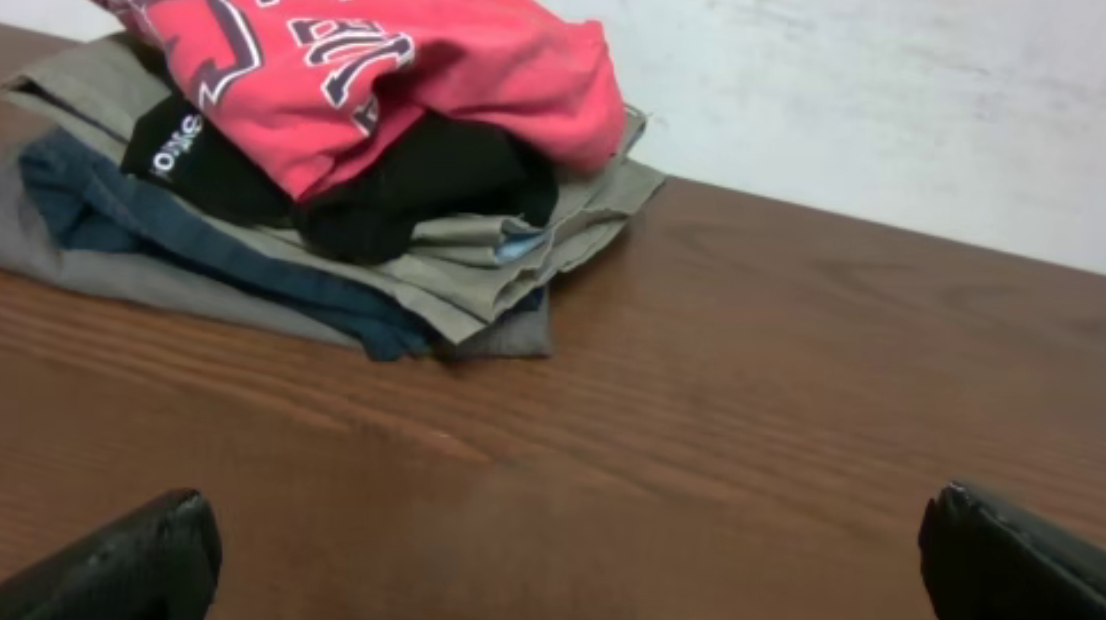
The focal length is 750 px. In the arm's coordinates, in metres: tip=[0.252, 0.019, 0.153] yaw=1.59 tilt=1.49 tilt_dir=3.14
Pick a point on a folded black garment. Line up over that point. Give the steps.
Folded black garment: at (420, 181)
Going straight down, the gripper lands: below the picture
Gap right in the picture ≈ -0.053 m
Gap up in the picture ≈ 0.252 m
Picture right, in the arm's axes = (cos(yaw), sin(yaw)) = (cos(1.59), sin(1.59)) = (-0.019, 1.000)
Picture up, in the arm's axes = (-sin(yaw), cos(yaw)) = (-1.000, -0.019)
Move = gap right × picture right + gap up × picture up = -0.053 × (-0.019, 1.000) + 0.252 × (-1.000, -0.019) = (-0.251, -0.058) m
Target = tip + move = (0.252, 0.019) + (-0.251, -0.058) = (0.001, -0.039) m
Length of the move = √((-0.251)² + (-0.058)²) = 0.258 m
Lined up already (within 0.02 m)? 0.258 ≥ 0.02, so no
